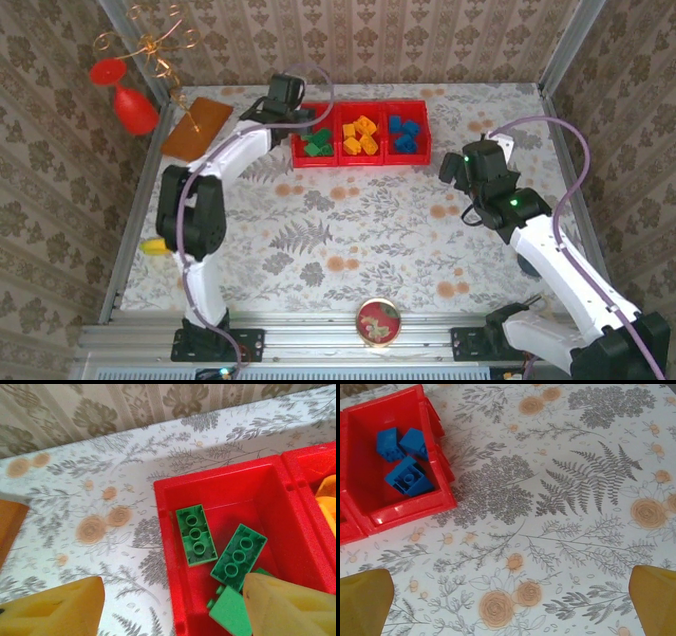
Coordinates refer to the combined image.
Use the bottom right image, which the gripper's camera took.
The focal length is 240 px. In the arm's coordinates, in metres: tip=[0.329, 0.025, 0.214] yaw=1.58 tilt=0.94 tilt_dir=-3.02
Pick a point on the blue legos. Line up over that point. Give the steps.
Blue legos: at (409, 474)
Going straight down, the gripper lands at: (538, 603)
Error right in the picture: about -0.156 m
Error up in the picture: about 0.156 m
Picture right, in the arm's axes = (cos(yaw), sin(yaw)) = (cos(1.58), sin(1.58)) = (-0.009, 1.000)
Picture up, in the arm's axes = (-sin(yaw), cos(yaw)) = (-1.000, -0.009)
Move = error right * picture right + error up * picture up = -0.156 * (-0.009, 1.000) + 0.156 * (-1.000, -0.009) = (-0.155, -0.157) m
New position = tip + move = (0.329, 0.025) + (-0.155, -0.157) = (0.174, -0.132) m
Distance to move = sqrt((-0.155)^2 + (-0.157)^2) = 0.221 m
Lined up already (within 0.02 m)? 0.221 >= 0.02, so no
